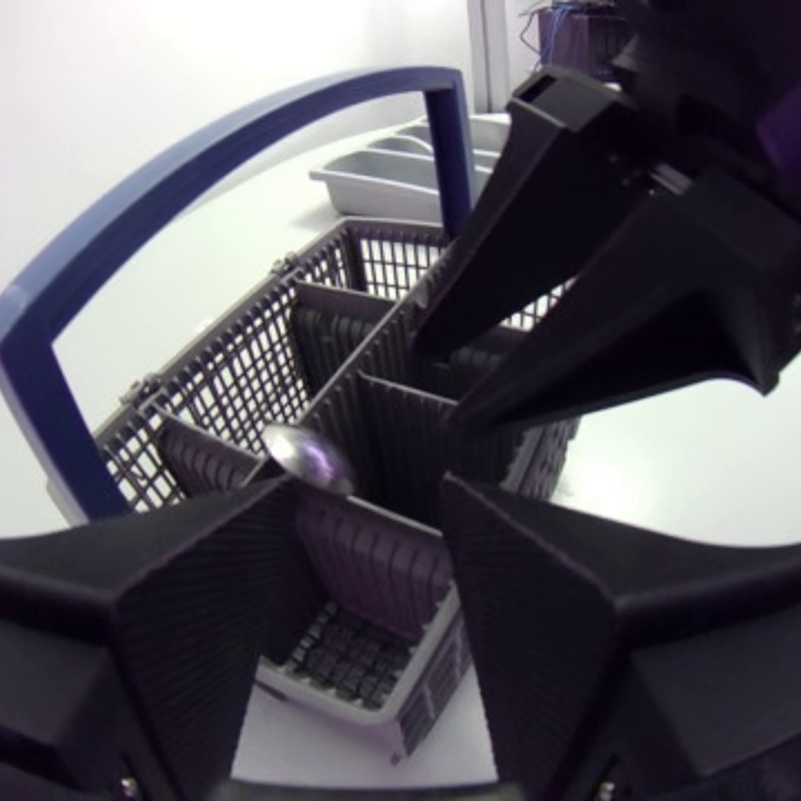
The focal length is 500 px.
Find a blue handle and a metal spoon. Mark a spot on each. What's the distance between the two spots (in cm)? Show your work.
Blue handle: at (81, 259), depth ≈ 8.7 cm
Metal spoon: at (303, 448), depth ≈ 15.8 cm
Gap in the image plane ≈ 6.0 cm
Depth gap = 15.8 - 8.7 = 7.1 cm
Total distance = √(gap in the image plane² + depth gap²) = √(6.0² + 7.1²) = 9.3 cm
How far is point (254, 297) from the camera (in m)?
0.240
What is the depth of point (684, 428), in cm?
27.8
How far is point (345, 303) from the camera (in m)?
0.254
